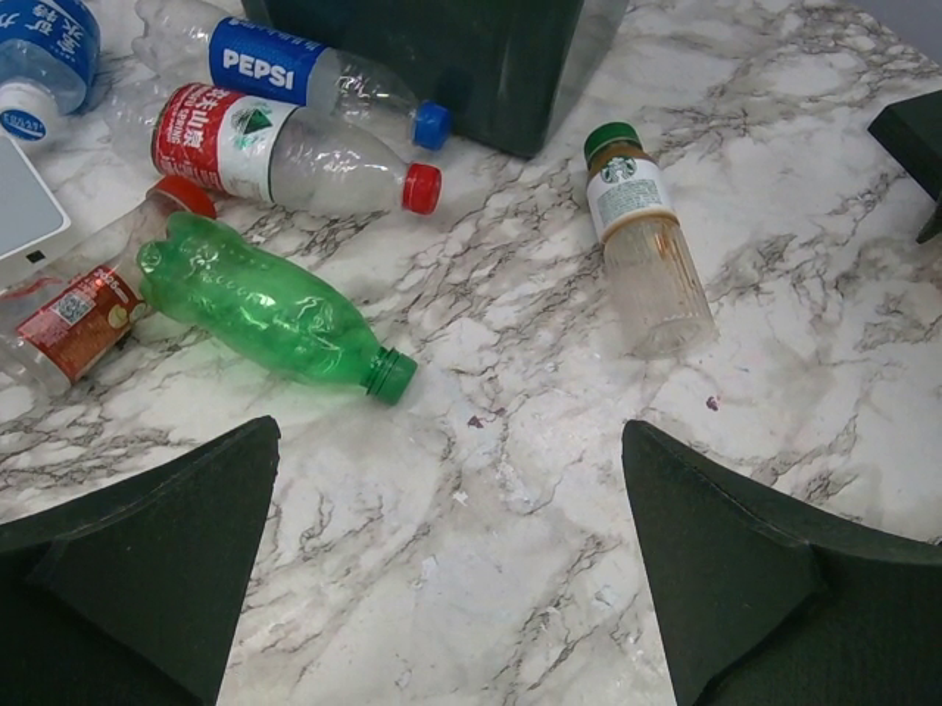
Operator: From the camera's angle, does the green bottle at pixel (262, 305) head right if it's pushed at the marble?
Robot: Yes.
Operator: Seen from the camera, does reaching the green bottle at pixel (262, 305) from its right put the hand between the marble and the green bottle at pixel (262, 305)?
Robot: Yes.
